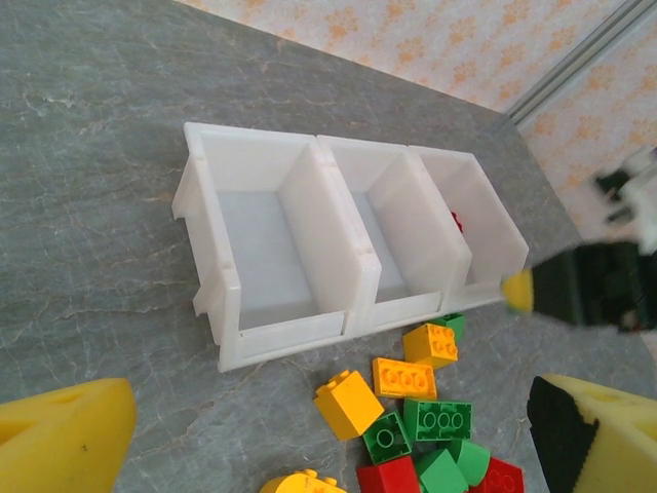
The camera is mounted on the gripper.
Comparing the green brick seen at (386,439) with the green lego seen at (455,320), the object farther away from the gripper's fingertips is the green lego.
Best lateral move for the gripper to line up with the small orange-yellow rectangular plastic brick seen at (397,379): right.
